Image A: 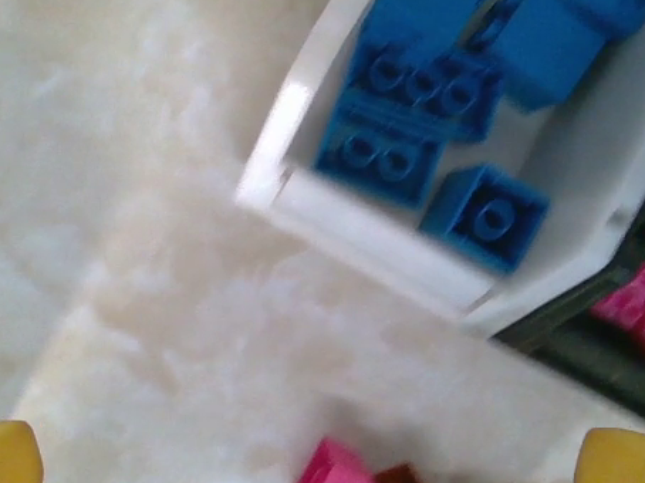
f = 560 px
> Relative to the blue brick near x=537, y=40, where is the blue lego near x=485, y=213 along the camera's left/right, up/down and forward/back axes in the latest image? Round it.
left: 2 centimetres, then down: 7 centimetres, then back: 0 centimetres
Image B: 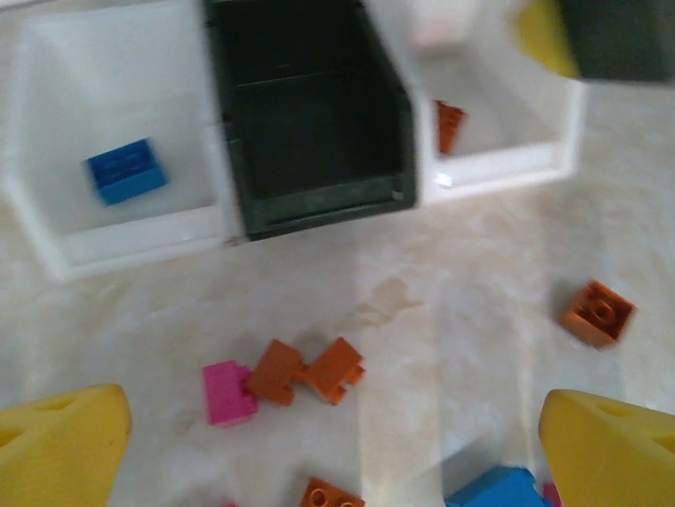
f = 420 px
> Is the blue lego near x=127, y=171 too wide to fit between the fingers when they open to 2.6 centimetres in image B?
yes
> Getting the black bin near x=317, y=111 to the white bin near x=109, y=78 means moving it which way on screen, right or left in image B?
left
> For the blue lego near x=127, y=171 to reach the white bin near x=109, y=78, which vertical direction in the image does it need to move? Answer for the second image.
up
